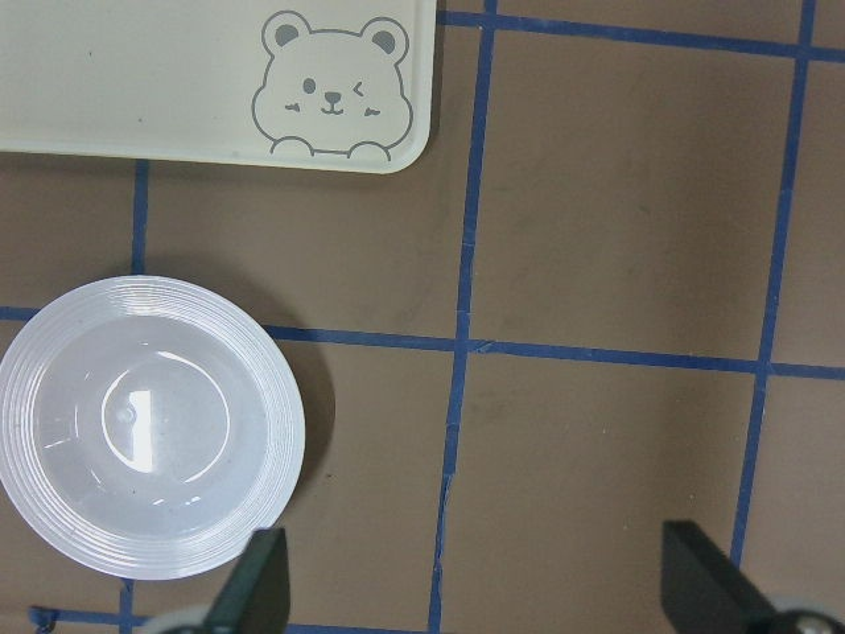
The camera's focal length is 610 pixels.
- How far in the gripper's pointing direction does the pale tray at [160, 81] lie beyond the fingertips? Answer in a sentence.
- The axial distance from the jaws to the pale tray at [160, 81] is 30.0 cm.
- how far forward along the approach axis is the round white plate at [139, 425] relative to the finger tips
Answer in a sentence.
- The approach depth from the fingertips to the round white plate at [139, 425] is about 30.2 cm.
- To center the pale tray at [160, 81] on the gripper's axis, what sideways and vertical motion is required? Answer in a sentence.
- Pointing the fingers straight at the pale tray at [160, 81] calls for a shift of 20.5 cm to the left and 20.2 cm up.
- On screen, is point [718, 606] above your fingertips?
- No.
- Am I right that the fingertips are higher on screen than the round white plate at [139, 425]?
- No.
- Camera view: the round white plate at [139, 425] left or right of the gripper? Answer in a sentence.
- To reach the round white plate at [139, 425], the hand has to go left.
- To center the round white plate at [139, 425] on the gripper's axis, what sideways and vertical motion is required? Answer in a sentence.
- Aligning the claw with the round white plate at [139, 425] in the tool frame takes 23.1 cm to the left and 5.3 cm down.
